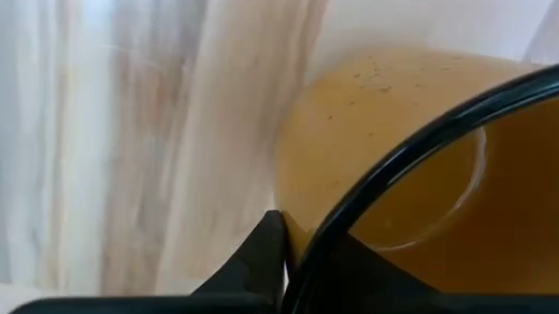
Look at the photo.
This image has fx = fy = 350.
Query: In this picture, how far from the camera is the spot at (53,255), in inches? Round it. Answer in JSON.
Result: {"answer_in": 6}
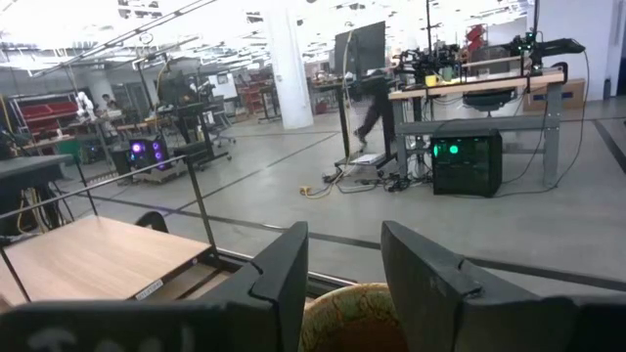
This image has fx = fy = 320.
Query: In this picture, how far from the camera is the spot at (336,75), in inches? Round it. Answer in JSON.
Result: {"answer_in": 130}
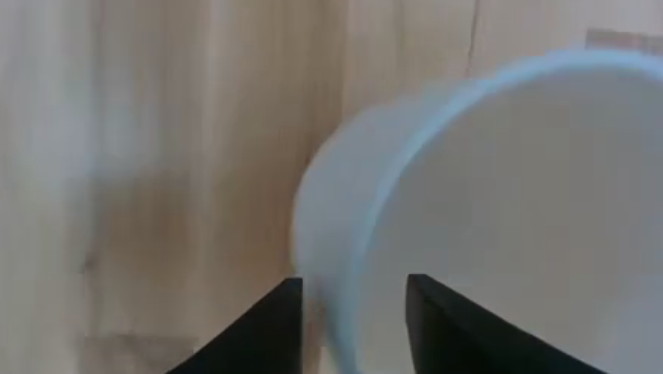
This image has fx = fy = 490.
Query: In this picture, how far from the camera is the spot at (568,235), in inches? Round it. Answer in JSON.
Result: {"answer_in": 7}
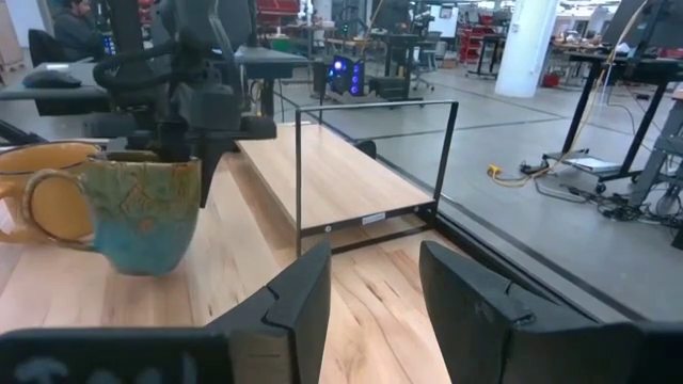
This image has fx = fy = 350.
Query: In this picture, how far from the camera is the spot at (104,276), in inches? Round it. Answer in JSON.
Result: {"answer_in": 15}
